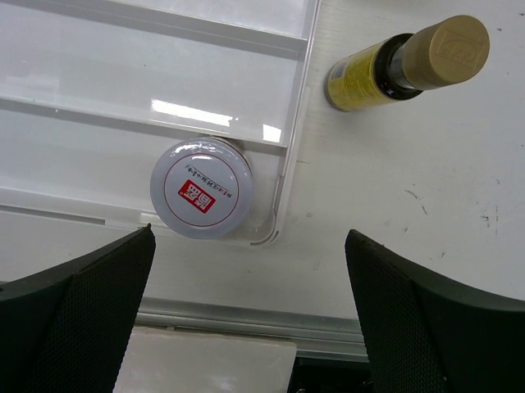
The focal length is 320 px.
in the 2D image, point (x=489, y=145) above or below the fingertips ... Above.
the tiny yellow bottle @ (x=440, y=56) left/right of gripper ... Right.
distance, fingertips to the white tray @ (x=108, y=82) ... 0.202 m.
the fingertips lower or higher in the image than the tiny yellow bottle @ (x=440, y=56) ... Lower.
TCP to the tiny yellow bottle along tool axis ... 0.054 m.
